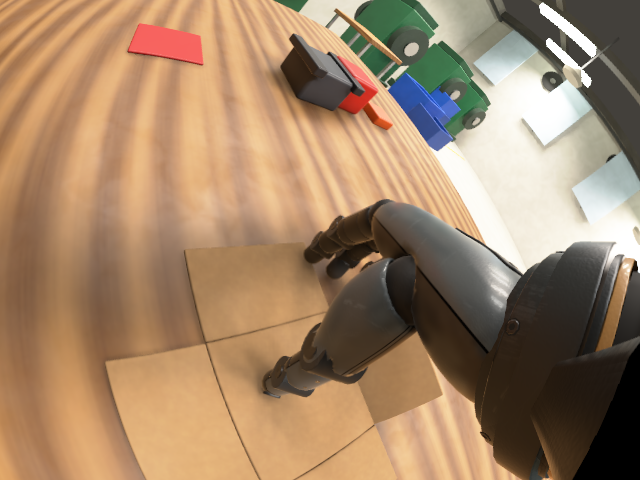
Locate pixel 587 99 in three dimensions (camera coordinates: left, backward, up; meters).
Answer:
(-7.127, -3.887, 3.743)

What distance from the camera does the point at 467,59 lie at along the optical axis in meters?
6.591

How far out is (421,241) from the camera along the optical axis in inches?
3.39

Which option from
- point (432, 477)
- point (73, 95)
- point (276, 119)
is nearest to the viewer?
point (73, 95)

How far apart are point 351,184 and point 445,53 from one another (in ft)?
20.554

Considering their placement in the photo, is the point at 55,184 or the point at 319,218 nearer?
the point at 55,184

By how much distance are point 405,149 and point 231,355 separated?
54.2 centimetres

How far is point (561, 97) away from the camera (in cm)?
455.9

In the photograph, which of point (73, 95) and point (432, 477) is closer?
point (73, 95)

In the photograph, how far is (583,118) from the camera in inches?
168.25

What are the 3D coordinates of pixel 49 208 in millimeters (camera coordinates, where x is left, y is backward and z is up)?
(166, -105, 19)

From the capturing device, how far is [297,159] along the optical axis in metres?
0.280

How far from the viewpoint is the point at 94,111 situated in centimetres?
14.9

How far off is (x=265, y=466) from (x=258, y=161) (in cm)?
24.1

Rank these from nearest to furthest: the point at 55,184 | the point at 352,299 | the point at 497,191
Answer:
the point at 352,299
the point at 55,184
the point at 497,191

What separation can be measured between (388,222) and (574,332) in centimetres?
8.5

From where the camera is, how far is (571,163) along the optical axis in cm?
480.2

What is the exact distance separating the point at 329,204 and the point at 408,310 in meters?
0.203

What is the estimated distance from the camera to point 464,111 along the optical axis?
586.7cm

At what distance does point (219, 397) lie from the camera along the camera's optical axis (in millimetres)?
124

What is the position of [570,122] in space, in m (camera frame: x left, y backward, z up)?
(-6.770, -4.526, 3.175)

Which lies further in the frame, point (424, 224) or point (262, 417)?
point (262, 417)

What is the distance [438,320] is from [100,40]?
40.2 centimetres
